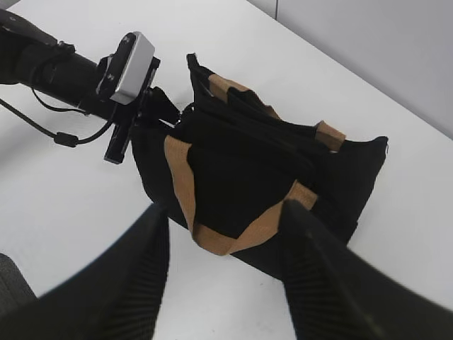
**Please find the distance between the bag located at [248, 163] and the gripper's fingertips. (in inches)**
approx 8.2 in

